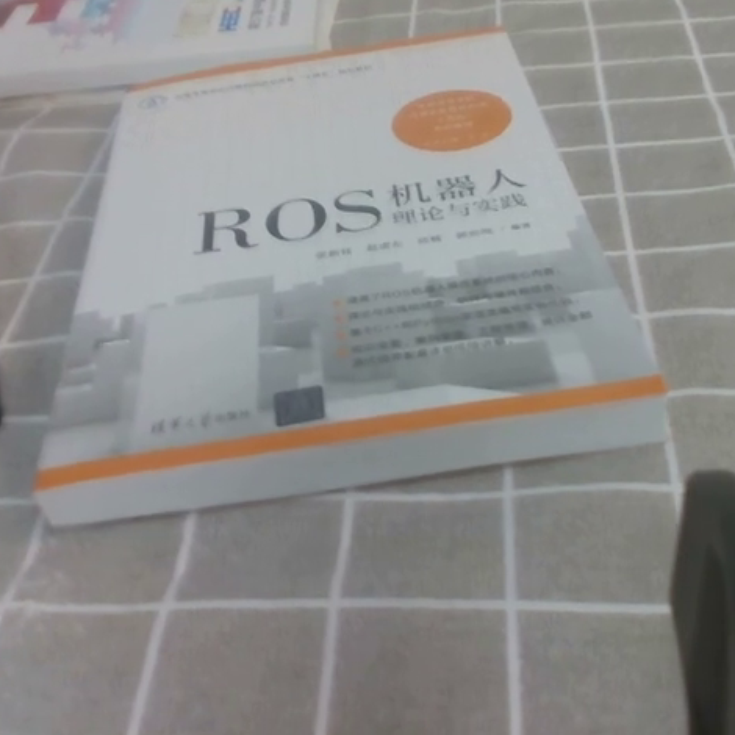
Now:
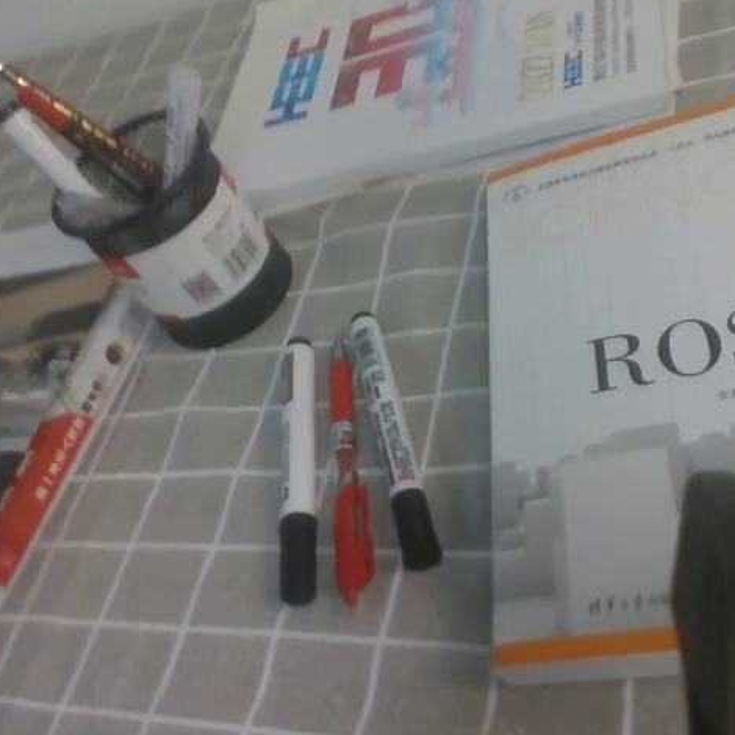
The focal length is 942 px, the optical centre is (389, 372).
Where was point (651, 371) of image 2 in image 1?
[256, 237]
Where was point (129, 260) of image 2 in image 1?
out of view
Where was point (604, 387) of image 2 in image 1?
[208, 249]
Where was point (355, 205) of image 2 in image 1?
out of view
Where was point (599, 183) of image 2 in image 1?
[236, 97]
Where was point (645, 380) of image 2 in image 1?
[249, 244]
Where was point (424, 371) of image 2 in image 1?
[25, 256]
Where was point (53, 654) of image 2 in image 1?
out of view
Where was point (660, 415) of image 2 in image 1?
[259, 271]
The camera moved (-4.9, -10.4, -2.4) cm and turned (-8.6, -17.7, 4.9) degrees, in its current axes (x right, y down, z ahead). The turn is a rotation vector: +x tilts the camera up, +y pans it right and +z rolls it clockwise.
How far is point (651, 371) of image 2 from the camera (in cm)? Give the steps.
In image 1: (256, 237)
Lens distortion: small
Corrected for the turn = (256, 237) rotated by (8.6, 17.7, -4.9) degrees = (532, 87)
Parallax in y = 87 - 371 = -284 px
Pixels from centre = 87 - 372 = -285 px
Depth = (focal length * move down - pixels from centre * move ahead) / parallax = (942 * (-10.4) - (-285) * (-2.4)) / (-284) = (-9796.8 - 684) / (-284) = -10480.8 / (-284) = 36.9 cm
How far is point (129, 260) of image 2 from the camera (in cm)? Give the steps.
In image 1: out of view, so can't triangulate
Depth ≈ 47.2 cm
